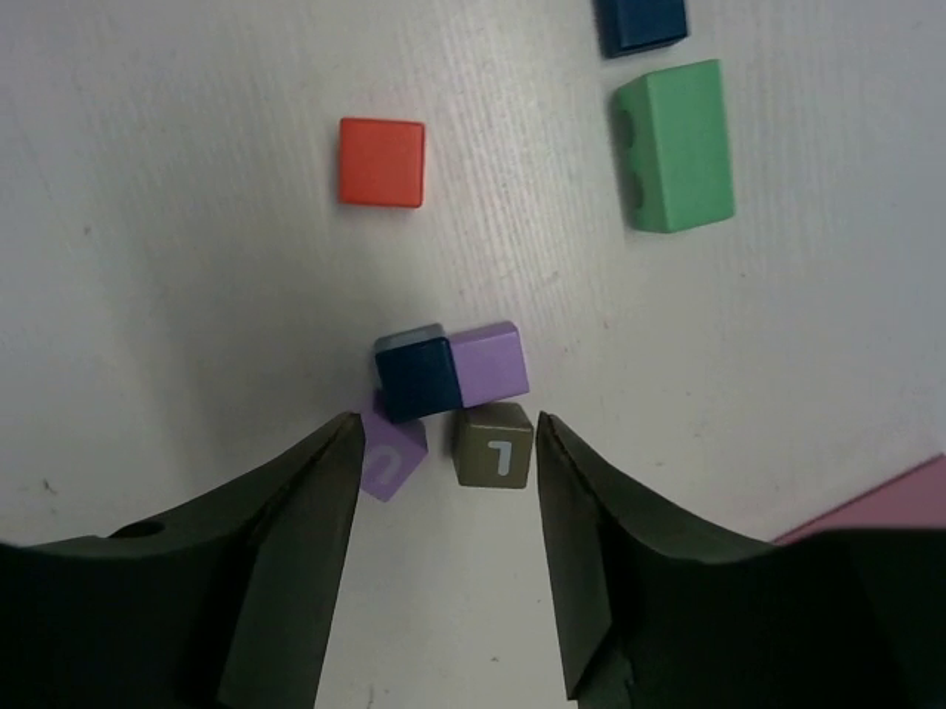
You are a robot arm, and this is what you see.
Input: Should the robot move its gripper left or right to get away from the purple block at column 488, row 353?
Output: left
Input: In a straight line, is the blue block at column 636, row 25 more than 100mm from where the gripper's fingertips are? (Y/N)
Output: Y
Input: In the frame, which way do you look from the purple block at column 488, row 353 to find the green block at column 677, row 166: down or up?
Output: up
